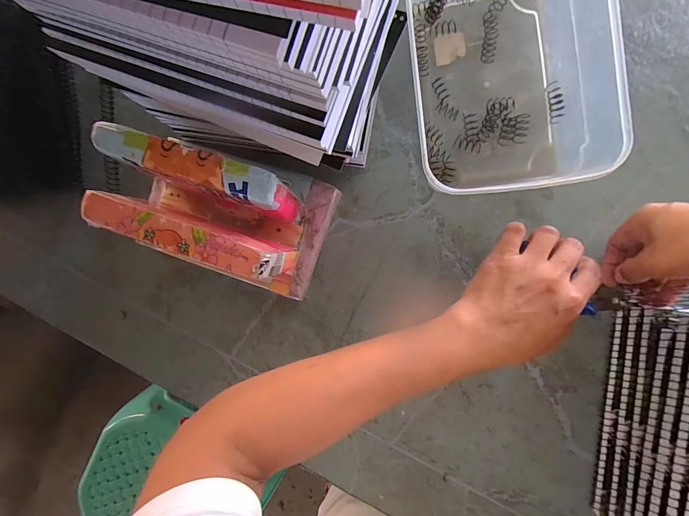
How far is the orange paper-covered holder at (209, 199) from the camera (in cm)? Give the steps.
Endpoints: (90, 139), (332, 220)
Real size ~ 23.2 cm
Size in the image = sqrt((332 - 90)**2 + (220 - 139)**2) = 255 px
Focal length ~ 330 px
Distance = focal length * real size / size in the image = 330 * 23.2 / 255 = 30.0 cm
